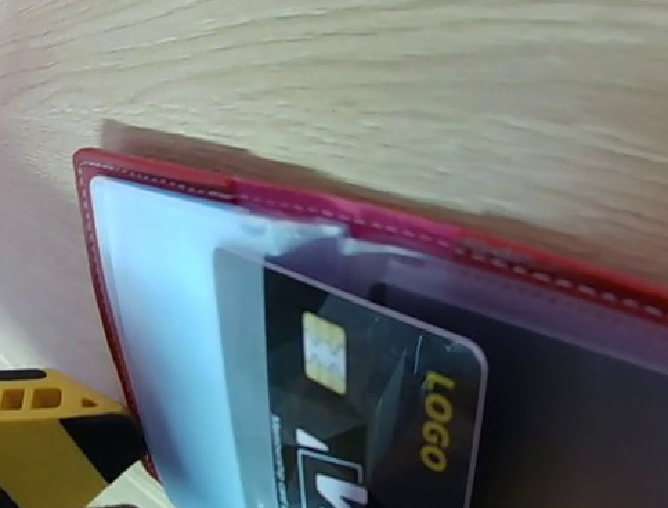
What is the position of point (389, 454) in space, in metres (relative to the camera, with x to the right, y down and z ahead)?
(0.008, 0.030, 0.083)

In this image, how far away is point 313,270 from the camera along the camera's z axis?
3.58 inches

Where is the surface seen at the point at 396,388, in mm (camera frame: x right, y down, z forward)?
(8, 18, 78)

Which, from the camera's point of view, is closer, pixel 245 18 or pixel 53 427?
pixel 245 18

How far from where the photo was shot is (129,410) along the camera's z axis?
157mm

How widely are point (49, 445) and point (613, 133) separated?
0.162 metres

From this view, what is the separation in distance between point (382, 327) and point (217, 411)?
0.056 m

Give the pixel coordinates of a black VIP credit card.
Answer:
(372, 435)

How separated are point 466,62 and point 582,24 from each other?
17 mm

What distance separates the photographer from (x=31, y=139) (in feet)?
0.568

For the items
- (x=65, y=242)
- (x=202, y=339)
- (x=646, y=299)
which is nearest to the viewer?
(x=646, y=299)

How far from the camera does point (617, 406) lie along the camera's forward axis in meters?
0.065

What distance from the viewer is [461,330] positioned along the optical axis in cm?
7.8

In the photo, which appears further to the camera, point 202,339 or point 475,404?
point 202,339

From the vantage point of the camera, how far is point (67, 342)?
0.195m

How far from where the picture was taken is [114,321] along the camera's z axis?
14.4 centimetres

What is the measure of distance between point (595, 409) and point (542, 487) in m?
0.016

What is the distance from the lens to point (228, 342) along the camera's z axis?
0.350 ft
